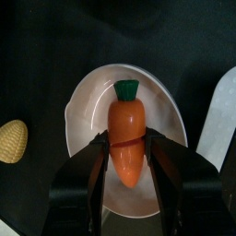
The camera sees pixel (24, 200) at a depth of 25 centimetres.
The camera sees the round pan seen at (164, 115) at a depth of 14 centimetres.
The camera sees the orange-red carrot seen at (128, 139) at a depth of 13 centimetres.
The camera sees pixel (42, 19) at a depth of 18 centimetres.
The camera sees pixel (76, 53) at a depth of 17 centimetres.
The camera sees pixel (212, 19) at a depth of 13 centimetres.
